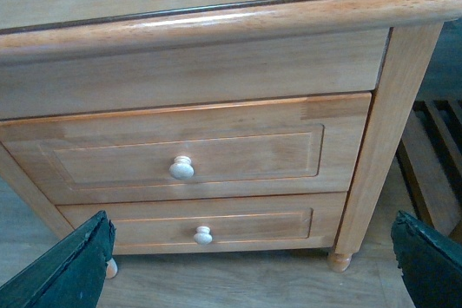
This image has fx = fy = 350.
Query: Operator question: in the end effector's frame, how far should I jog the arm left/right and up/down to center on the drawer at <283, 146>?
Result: Right: 6.0 centimeters and down: 11.0 centimeters
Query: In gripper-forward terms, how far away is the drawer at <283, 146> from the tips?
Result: About 22.8 centimeters
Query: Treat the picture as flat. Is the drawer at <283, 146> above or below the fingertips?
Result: Above
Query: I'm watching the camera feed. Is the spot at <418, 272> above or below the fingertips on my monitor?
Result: Below
